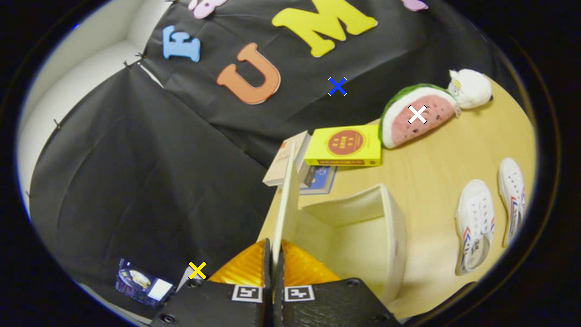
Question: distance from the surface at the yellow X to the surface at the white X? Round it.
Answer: They're about 144 cm apart.

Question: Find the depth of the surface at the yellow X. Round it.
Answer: Depth: 81 cm.

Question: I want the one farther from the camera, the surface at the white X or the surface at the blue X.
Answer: My answer is the surface at the blue X.

